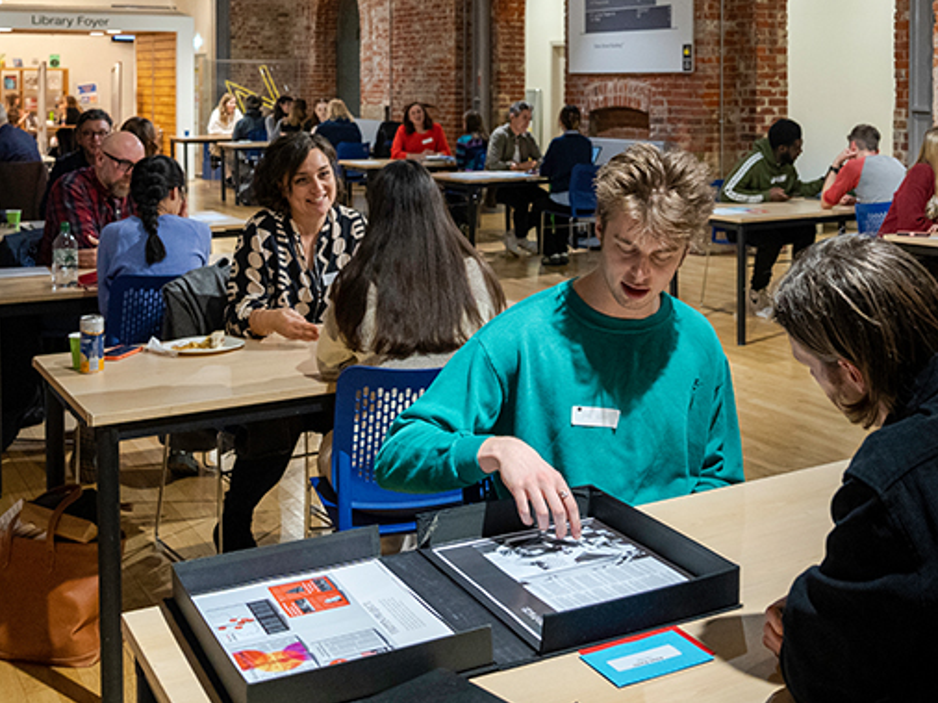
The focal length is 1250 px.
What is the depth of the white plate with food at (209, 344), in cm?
371.7
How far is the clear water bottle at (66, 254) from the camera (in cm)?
483.2
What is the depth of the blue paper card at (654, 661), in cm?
161.0
